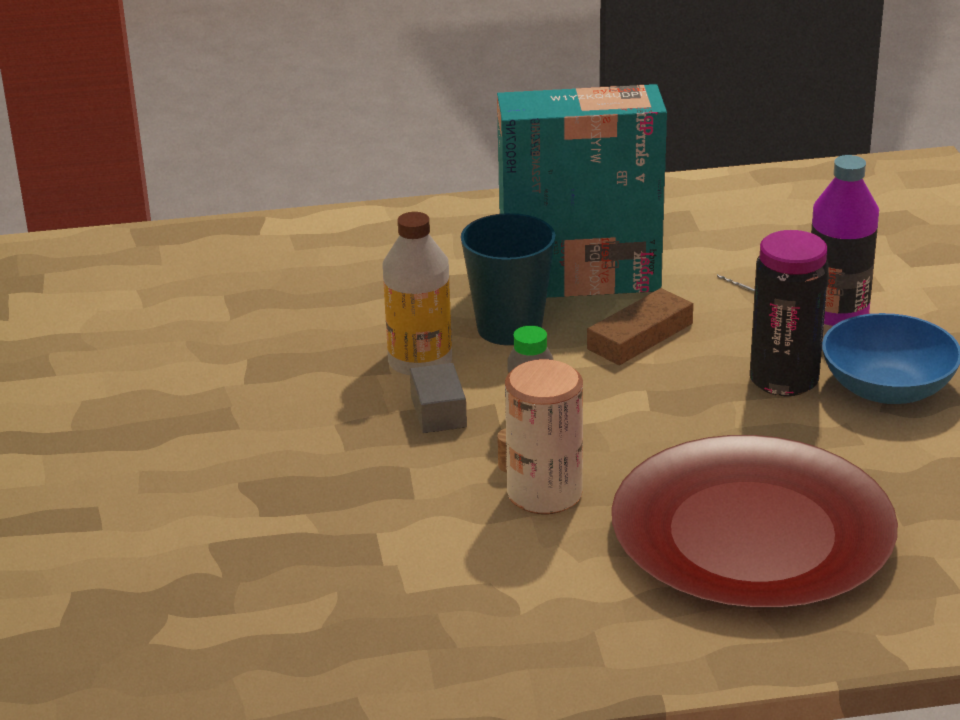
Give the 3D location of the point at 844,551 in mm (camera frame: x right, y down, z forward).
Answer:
(303, 159, 1631)

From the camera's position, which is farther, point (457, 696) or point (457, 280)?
point (457, 280)

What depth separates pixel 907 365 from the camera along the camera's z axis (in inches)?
73.70

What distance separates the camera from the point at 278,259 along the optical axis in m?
2.084

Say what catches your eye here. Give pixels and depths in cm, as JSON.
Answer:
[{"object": "box", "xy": [589, 182], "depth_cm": 193.5}, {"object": "block", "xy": [438, 398], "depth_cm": 179.3}]

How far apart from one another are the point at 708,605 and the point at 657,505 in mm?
128

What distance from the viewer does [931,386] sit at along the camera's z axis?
1.785 metres

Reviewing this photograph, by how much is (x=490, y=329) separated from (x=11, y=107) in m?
1.557

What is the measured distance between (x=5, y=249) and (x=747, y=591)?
0.952 metres

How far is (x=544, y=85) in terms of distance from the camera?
4406 millimetres

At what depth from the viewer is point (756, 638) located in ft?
5.097

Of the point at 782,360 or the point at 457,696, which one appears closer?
the point at 457,696

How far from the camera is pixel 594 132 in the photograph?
6.253 ft

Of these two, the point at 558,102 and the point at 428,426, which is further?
the point at 558,102

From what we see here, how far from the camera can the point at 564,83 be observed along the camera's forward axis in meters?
4.412

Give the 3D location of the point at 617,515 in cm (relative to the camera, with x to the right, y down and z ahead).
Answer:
(11.7, 13.2, 166.2)

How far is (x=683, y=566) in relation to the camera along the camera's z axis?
1618mm

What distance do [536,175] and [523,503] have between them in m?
0.385
